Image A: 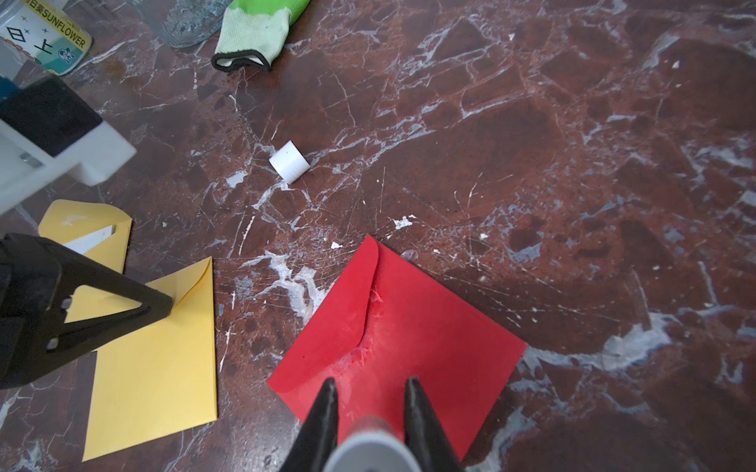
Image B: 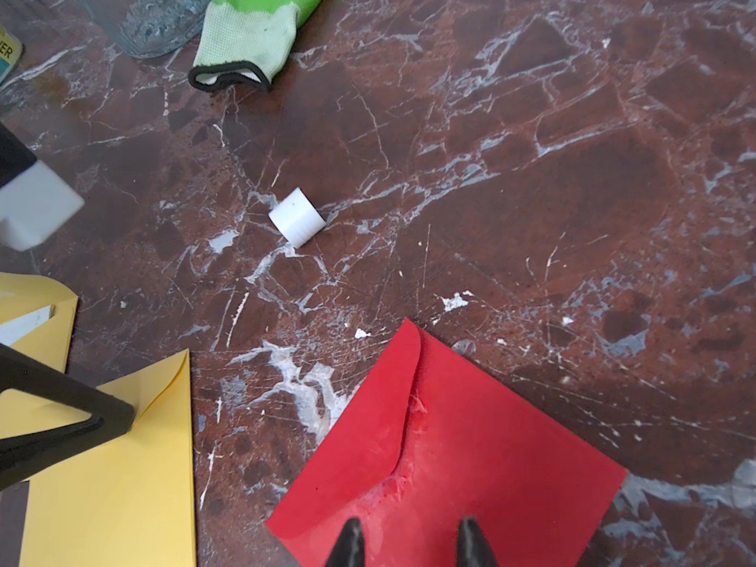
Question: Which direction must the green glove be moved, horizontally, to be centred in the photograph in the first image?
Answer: right

